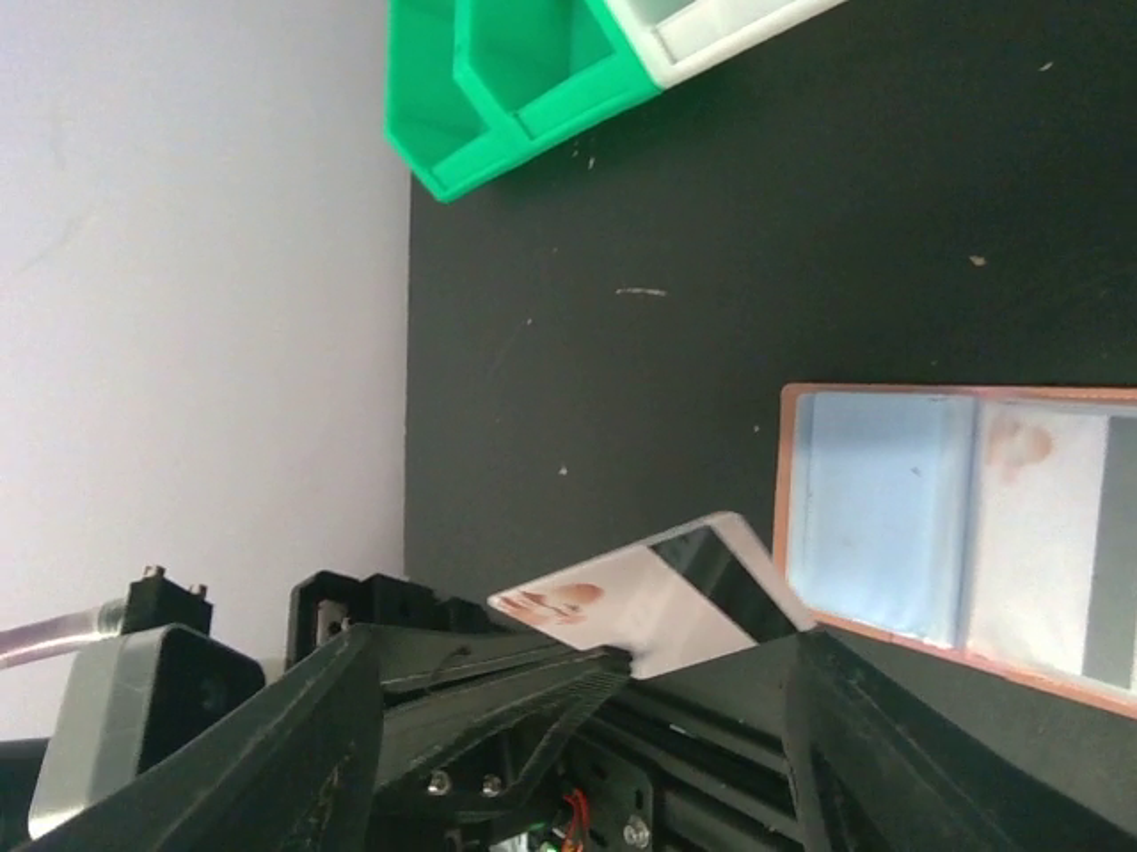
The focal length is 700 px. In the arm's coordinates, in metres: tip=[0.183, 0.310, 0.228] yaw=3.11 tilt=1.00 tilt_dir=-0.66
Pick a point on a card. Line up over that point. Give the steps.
Card: pixel (688, 595)
Going straight down, the gripper lands at: (1093, 553)
Error right in the image ~ -0.027 m
Error up in the image ~ 0.001 m
Image right, in the arm's axes = (cos(yaw), sin(yaw)) = (cos(3.11), sin(3.11)) = (-1.000, 0.032)
Image up, in the arm's axes = (-sin(yaw), cos(yaw)) = (-0.032, -1.000)
Move = error right * image right + error up * image up = -0.027 * (-1.000, 0.032) + 0.001 * (-0.032, -1.000) = (0.027, -0.002) m
Goal = tip + move = (0.183, 0.310) + (0.027, -0.002) = (0.210, 0.308) m
Distance to move = sqrt(0.027**2 + (-0.002)**2) = 0.027 m
Lined up before moving (within 0.02 m)? 0.027 >= 0.02, so no
